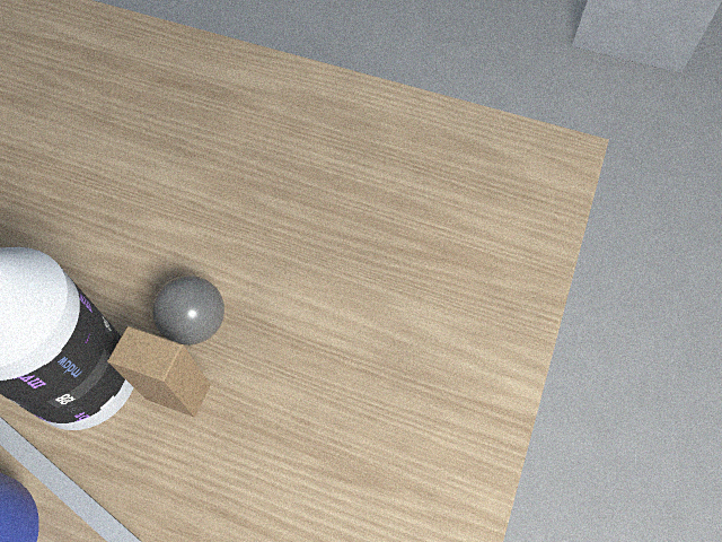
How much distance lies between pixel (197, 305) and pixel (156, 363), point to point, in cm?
5.4
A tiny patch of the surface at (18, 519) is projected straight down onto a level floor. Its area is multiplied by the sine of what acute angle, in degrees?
1
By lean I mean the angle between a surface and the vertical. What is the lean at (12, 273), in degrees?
33
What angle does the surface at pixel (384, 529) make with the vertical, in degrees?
90
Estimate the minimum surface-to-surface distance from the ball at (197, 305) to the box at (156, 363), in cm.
1.3
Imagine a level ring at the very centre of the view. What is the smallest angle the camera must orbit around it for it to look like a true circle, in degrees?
29
